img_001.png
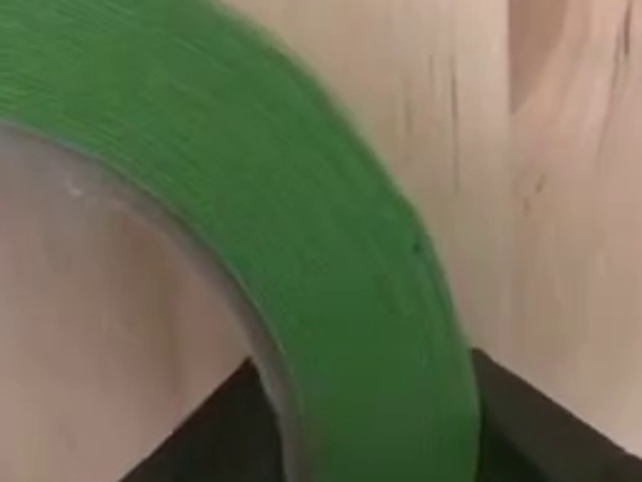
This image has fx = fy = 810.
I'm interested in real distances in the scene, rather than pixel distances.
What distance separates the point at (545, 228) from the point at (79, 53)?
2.4 inches

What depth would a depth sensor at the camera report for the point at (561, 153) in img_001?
4.1 inches

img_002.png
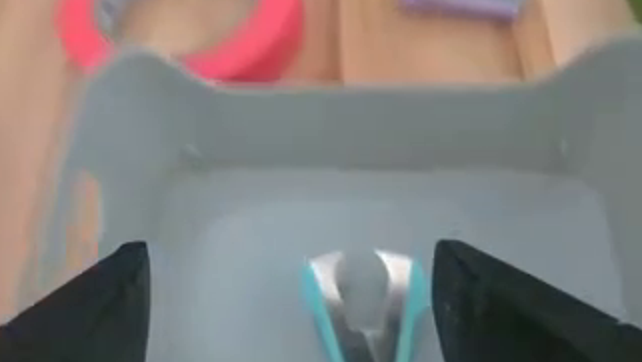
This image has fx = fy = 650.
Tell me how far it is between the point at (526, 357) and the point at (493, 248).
7.0 inches

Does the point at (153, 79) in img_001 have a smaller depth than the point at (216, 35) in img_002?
Yes

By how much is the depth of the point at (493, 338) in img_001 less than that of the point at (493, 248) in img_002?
5.8 inches

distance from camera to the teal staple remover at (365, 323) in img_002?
9.7 inches

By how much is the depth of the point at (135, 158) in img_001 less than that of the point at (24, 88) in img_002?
9.1 inches

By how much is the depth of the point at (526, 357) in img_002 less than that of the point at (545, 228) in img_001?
0.9 inches

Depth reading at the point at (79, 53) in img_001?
3.0 inches

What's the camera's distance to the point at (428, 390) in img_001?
3.3 inches

